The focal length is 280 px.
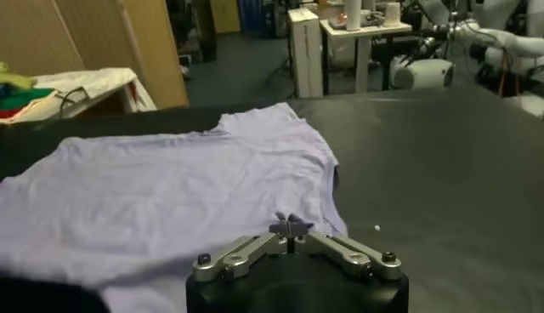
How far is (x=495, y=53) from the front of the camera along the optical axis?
1.545 meters

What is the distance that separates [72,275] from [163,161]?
23.2 cm

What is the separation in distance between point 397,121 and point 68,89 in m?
1.109

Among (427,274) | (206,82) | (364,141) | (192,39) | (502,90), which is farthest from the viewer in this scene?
(192,39)

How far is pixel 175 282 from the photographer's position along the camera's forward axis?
0.924 ft

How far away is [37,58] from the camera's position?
2066mm

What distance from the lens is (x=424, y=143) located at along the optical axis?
0.444 meters

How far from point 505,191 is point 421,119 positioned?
20.9cm

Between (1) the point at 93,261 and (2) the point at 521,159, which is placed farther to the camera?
(2) the point at 521,159

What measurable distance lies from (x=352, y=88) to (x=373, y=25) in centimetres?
168.4

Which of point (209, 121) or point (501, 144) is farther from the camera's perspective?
point (209, 121)

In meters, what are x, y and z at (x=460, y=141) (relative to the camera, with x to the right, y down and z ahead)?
(0.293, -0.031, 0.436)

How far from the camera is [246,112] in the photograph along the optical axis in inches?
24.60

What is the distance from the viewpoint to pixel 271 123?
0.561 metres

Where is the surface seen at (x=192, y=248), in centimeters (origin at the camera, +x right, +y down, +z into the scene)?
(-9.1, 9.8, 31.2)

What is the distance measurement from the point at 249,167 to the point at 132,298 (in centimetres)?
23.2

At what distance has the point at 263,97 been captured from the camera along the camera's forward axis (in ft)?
9.872

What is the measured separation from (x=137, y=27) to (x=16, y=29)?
0.793 metres

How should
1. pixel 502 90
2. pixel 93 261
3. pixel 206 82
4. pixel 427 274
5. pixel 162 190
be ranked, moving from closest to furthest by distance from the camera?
1. pixel 427 274
2. pixel 93 261
3. pixel 162 190
4. pixel 502 90
5. pixel 206 82

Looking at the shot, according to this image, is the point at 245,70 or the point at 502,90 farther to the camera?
the point at 245,70

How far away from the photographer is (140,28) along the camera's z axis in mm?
2116

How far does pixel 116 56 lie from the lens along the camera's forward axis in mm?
2127

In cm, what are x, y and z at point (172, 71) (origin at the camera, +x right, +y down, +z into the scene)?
(-94.0, -82.4, 257.6)
